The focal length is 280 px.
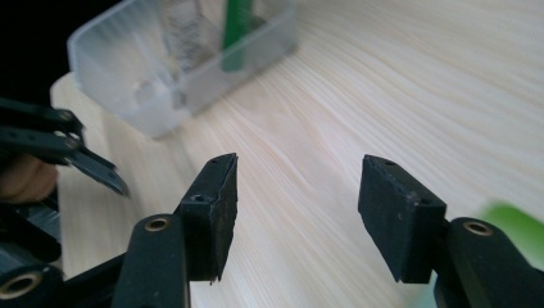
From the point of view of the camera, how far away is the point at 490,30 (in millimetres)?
265

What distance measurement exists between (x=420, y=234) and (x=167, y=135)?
30.0cm

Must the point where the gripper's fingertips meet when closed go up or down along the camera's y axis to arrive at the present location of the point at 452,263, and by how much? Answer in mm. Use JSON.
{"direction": "down", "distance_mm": 19}

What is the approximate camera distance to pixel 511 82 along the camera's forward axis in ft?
0.75

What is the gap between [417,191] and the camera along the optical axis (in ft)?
0.24

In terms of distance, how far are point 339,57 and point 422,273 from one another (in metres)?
0.27

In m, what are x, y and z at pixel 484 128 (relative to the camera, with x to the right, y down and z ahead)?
(0.164, -0.019, 0.213)

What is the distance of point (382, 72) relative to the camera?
276 mm

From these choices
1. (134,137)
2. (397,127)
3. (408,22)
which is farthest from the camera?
(134,137)

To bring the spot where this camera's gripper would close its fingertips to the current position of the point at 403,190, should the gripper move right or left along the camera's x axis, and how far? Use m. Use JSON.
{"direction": "right", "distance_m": 0.027}

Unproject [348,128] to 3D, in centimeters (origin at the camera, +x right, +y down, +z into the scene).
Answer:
(6.9, -2.2, 25.1)

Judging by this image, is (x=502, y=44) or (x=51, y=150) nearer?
(x=51, y=150)

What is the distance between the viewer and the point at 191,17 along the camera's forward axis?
0.30 metres

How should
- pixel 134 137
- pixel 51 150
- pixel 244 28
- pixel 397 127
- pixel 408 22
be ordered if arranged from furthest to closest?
pixel 134 137 > pixel 408 22 > pixel 244 28 > pixel 397 127 > pixel 51 150

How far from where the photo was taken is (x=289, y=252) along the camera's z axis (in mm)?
207

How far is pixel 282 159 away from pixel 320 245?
0.08 meters

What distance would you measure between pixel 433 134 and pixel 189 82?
9.01 inches

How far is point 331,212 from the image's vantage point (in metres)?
0.21

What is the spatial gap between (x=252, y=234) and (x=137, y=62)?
29.3 centimetres

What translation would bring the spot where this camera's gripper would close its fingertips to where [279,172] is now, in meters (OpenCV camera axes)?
(-0.002, 0.010, 0.135)

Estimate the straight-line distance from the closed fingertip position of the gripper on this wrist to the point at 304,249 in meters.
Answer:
0.11

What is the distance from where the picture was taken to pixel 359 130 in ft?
0.81

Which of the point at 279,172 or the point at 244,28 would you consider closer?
the point at 279,172

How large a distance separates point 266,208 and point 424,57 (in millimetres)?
211

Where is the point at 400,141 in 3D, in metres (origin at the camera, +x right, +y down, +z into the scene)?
(0.106, -0.010, 0.229)

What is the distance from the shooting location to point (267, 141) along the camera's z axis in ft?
0.89

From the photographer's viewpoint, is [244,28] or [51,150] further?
[244,28]
